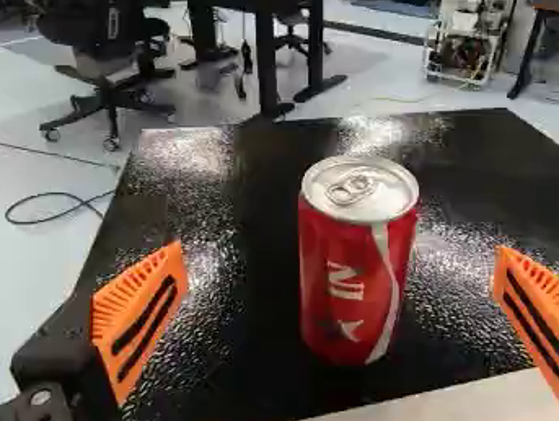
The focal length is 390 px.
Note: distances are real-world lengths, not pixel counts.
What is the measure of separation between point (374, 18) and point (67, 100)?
342.1 centimetres

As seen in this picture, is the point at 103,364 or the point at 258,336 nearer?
the point at 103,364

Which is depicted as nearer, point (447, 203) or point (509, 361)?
point (509, 361)

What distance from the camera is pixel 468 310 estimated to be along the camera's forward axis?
0.797 ft

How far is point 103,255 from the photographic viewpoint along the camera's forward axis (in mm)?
303

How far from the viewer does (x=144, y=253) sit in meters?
0.30

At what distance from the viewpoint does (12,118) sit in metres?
2.34

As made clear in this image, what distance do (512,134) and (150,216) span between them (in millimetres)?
401

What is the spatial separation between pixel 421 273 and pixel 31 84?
3.13 metres

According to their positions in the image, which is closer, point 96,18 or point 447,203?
point 447,203

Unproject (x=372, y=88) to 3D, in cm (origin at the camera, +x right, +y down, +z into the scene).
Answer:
(66.4, -87.0, 266.2)

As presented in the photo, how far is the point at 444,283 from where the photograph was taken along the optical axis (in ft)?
0.86

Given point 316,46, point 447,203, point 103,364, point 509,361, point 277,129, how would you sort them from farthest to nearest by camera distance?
point 316,46 > point 277,129 > point 447,203 > point 509,361 > point 103,364

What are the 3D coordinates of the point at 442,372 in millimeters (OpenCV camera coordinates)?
(91, 90, 216)

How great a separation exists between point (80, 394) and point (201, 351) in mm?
116

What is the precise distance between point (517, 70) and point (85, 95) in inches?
122.13

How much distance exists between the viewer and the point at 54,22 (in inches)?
69.08

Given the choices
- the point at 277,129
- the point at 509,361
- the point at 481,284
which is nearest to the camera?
the point at 509,361

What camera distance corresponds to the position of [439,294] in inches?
10.03

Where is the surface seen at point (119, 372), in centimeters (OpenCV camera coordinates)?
(-5.1, 5.2, 14.2)

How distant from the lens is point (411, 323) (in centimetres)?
24.0

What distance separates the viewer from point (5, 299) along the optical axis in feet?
4.30
